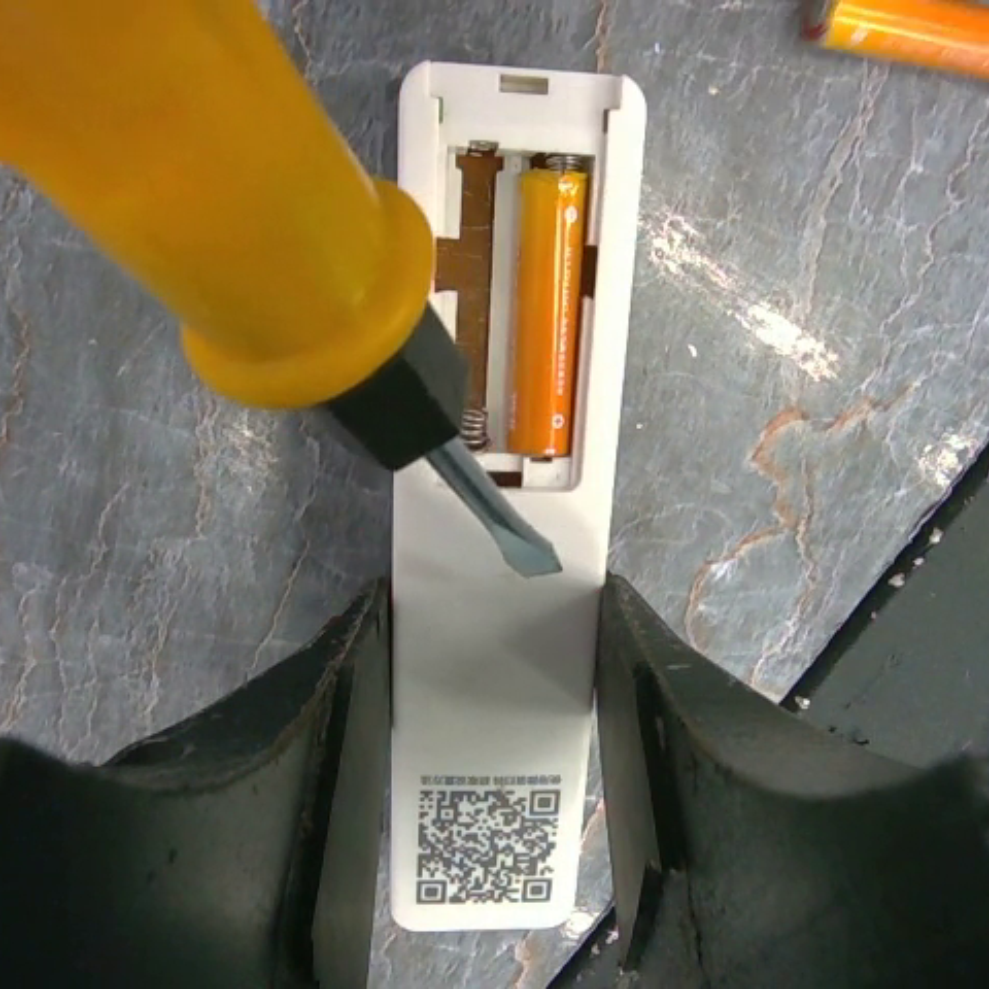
### Give me a length estimate for the orange battery at (553, 190).
Roughly 4.4 centimetres.

### Distance of the orange battery at (553, 190) relative to the screwdriver at (159, 118)?
Roughly 8.1 centimetres.

### Checking: how far is the orange battery at (553, 190) from my camera right now?
Roughly 11.5 centimetres.

